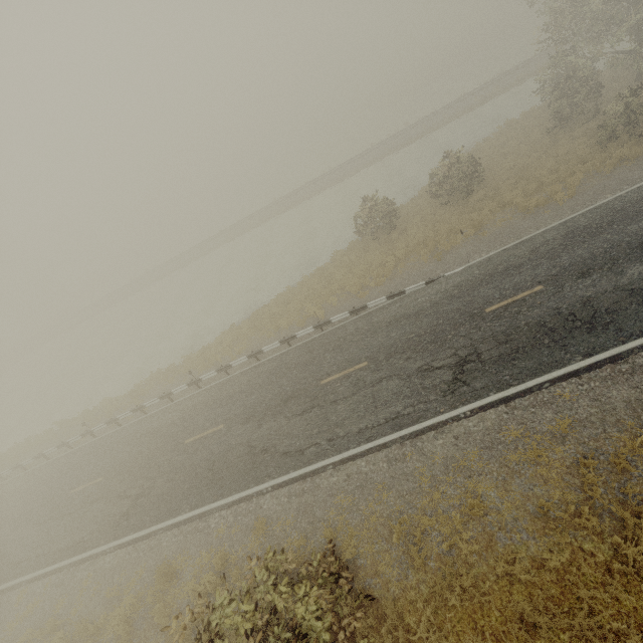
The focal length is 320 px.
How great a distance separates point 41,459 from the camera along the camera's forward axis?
21719 mm

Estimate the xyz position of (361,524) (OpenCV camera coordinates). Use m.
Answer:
(1.16, 5.96, 9.42)

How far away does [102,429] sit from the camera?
20844 mm

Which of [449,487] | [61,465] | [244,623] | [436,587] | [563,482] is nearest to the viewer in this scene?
[244,623]

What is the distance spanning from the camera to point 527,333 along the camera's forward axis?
36.9ft

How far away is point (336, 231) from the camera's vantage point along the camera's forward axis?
28.7 meters

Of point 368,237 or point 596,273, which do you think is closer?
point 596,273

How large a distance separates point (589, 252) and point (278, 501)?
1502cm

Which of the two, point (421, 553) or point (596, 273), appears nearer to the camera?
point (421, 553)

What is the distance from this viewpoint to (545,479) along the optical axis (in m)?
8.20

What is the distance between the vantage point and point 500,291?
13227 mm

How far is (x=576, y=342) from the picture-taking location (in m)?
10.2

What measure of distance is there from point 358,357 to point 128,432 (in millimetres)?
14490

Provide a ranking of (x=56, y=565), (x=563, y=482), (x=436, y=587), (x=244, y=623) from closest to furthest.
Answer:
(x=244, y=623)
(x=436, y=587)
(x=563, y=482)
(x=56, y=565)

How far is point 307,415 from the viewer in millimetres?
13156

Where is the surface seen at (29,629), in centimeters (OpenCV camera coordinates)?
(-1050, 1107, 1156)

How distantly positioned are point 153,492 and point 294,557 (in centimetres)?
793

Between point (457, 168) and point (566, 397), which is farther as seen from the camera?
point (457, 168)

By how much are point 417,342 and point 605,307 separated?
6.17 m
